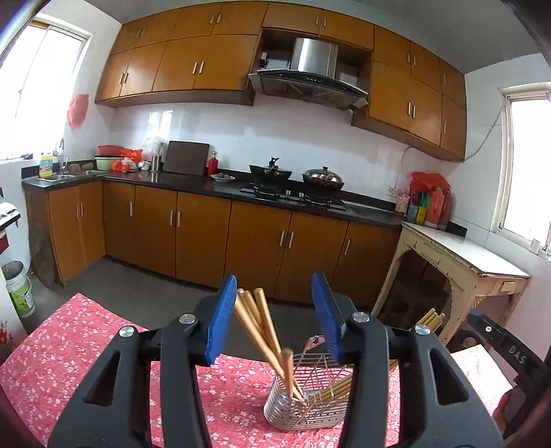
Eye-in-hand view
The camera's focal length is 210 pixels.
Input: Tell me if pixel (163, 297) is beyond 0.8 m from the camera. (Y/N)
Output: Y
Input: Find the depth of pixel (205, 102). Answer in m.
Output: 1.65
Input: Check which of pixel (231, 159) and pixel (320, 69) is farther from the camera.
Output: pixel (231, 159)
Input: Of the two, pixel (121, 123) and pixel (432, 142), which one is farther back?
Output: pixel (121, 123)
